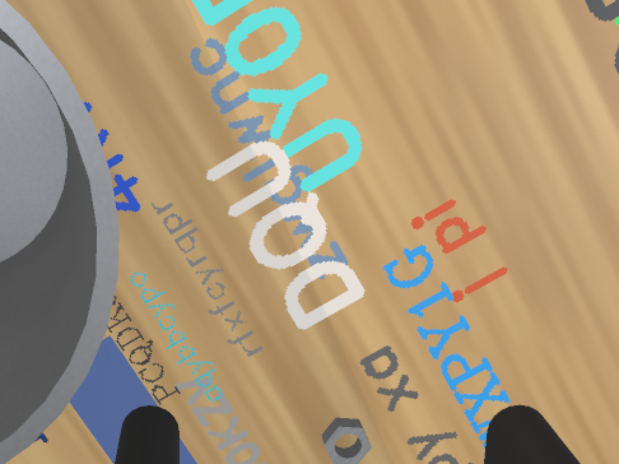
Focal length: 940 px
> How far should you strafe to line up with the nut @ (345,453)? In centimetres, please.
right by 1.6
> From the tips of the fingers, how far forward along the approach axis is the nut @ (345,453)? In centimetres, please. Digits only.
8.0
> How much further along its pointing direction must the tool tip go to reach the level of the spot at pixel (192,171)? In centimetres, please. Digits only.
8.2
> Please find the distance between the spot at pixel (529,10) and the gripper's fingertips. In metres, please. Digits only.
0.113
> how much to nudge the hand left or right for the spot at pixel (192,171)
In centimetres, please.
left by 2.1
